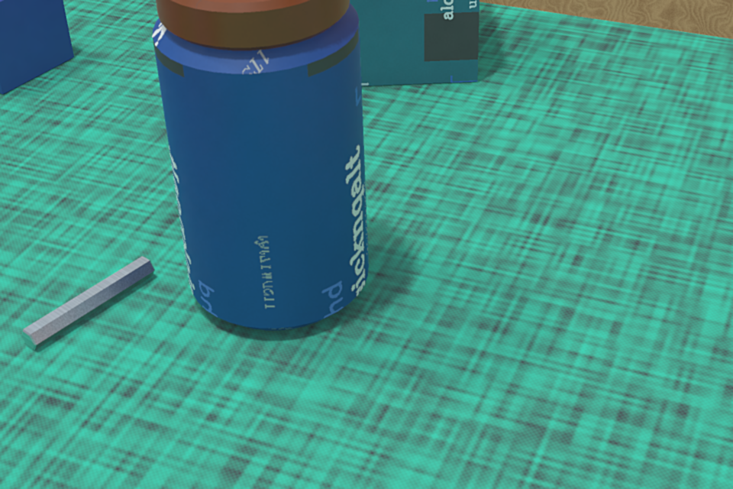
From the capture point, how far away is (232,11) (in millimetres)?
341

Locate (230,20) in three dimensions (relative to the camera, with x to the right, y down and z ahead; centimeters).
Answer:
(-3.8, -6.3, 34.3)

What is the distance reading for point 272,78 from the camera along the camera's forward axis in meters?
0.351

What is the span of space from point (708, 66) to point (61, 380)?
0.327 m

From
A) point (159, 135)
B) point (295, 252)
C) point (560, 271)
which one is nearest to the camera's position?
point (295, 252)

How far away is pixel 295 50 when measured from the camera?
1.158 feet

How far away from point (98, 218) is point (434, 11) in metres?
0.172

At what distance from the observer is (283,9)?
0.343 meters

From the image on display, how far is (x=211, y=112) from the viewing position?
36.0 cm

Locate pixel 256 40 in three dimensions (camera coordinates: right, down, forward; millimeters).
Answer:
(-31, -58, 347)

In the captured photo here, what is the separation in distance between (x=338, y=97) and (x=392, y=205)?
0.111 metres

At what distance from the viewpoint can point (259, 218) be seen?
0.380 meters

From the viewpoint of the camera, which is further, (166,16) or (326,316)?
(326,316)

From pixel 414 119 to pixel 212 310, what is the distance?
156 mm

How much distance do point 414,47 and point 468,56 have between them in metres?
0.025

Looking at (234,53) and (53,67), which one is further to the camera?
(53,67)

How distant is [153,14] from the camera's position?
0.620 metres

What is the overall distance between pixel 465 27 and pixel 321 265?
0.181 meters

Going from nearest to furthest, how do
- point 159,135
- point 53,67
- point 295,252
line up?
1. point 295,252
2. point 159,135
3. point 53,67

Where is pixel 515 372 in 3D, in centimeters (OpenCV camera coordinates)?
(4.9, 4.2, 39.4)

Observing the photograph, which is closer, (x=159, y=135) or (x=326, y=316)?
(x=326, y=316)

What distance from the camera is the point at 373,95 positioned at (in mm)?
544

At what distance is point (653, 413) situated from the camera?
37.7cm
